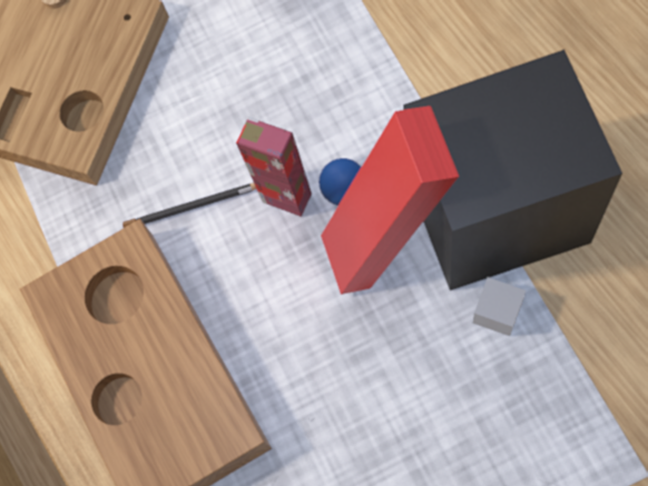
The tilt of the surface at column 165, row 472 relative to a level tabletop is 0°.
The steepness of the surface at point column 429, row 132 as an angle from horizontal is 23°.
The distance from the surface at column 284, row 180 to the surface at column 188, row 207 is 4 in.
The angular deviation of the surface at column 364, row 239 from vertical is 23°.
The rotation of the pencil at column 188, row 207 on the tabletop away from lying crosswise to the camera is 16°.
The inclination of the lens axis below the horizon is 70°.
